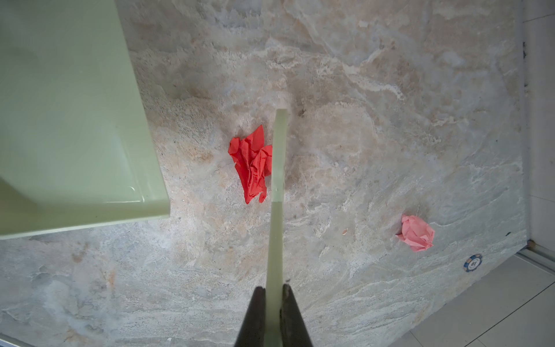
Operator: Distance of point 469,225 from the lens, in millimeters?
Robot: I'd estimate 351 mm.
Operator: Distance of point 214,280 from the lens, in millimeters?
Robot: I'd estimate 273 mm.
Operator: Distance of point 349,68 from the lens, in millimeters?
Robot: I'd estimate 214 mm.
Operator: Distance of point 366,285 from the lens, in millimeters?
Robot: I'd estimate 348 mm.
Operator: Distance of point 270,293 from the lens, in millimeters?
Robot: I'd estimate 83 mm.
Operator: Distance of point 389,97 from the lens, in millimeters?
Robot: I'd estimate 235 mm.
